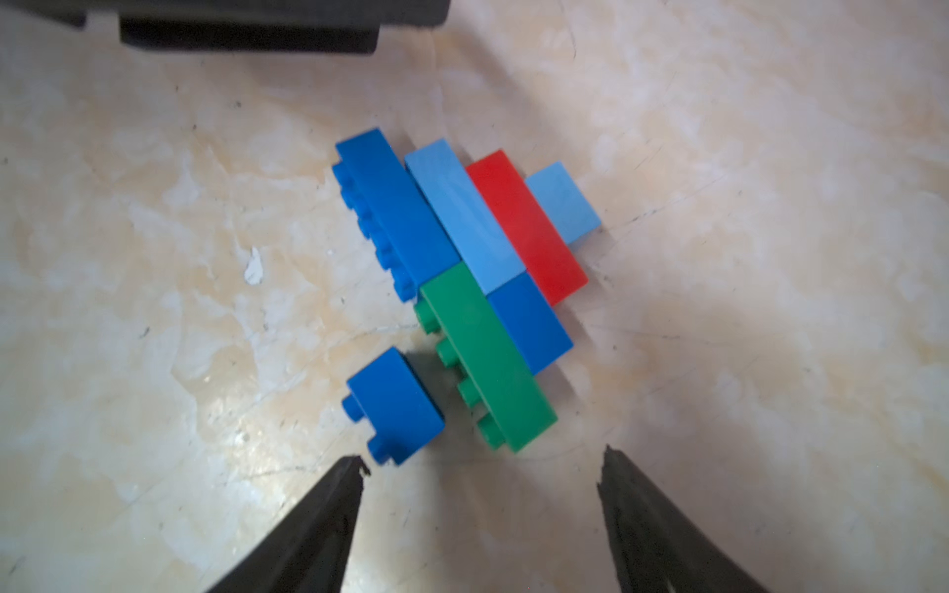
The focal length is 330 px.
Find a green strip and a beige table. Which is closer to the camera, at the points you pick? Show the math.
Green strip: pixel (488, 354), depth ~ 12.0 cm
Beige table: pixel (744, 359), depth ~ 16.2 cm
Comparison: 12.0 < 16.2
Closer to the camera: green strip
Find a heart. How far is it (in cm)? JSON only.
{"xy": [477, 256], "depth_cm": 13.0}
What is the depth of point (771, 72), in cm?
21.6
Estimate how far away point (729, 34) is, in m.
0.222
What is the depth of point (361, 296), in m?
0.152
